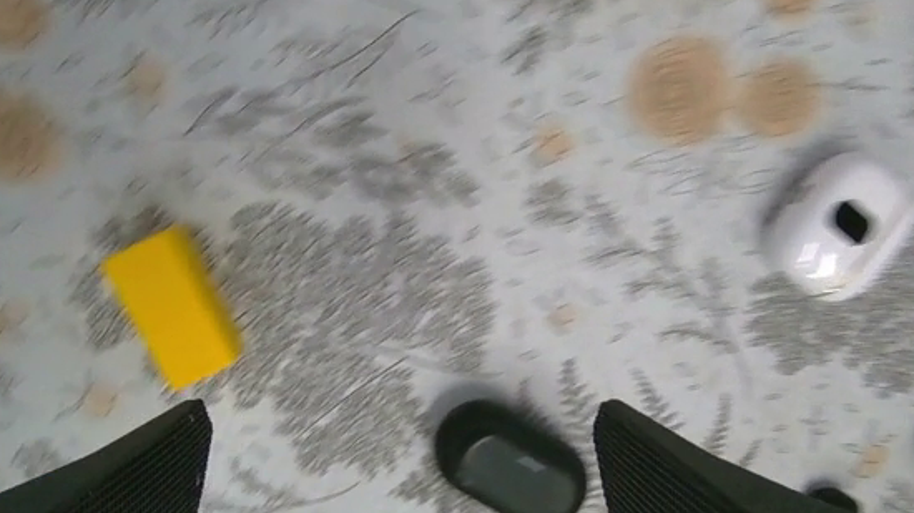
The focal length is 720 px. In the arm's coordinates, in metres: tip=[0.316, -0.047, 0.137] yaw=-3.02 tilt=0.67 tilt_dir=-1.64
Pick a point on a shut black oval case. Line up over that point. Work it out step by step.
Shut black oval case: at (511, 464)
Going straight down, the gripper lands at: (362, 296)
Offset right in the picture ~ 0.054 m
Offset up in the picture ~ -0.062 m
Picture right, in the arm's axes = (cos(yaw), sin(yaw)) = (cos(-3.02), sin(-3.02)) = (-0.993, -0.121)
Picture up, in the arm's axes = (-sin(yaw), cos(yaw)) = (0.121, -0.993)
Move = offset right * picture right + offset up * picture up = 0.054 * (-0.993, -0.121) + (-0.062) * (0.121, -0.993) = (-0.061, 0.055) m
New position = tip + move = (0.316, -0.047) + (-0.061, 0.055) = (0.255, 0.008) m
Distance to move = sqrt((-0.061)**2 + 0.055**2) = 0.082 m
Already lined up (within 0.02 m)? 0.082 >= 0.02, so no
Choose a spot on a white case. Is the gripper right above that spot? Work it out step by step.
White case: at (840, 224)
Going straight down, the gripper lands at: (362, 296)
Offset right in the picture ~ 0.176 m
Offset up in the picture ~ 0.027 m
Picture right, in the arm's axes = (cos(yaw), sin(yaw)) = (cos(-3.02), sin(-3.02)) = (-0.993, -0.121)
Picture up, in the arm's axes = (-sin(yaw), cos(yaw)) = (0.121, -0.993)
Move = offset right * picture right + offset up * picture up = 0.176 * (-0.993, -0.121) + 0.027 * (0.121, -0.993) = (-0.172, -0.048) m
New position = tip + move = (0.316, -0.047) + (-0.172, -0.048) = (0.144, -0.095) m
Distance to move = sqrt((-0.172)**2 + (-0.048)**2) = 0.179 m
Lined up (within 0.02 m)? 0.179 >= 0.02, so no
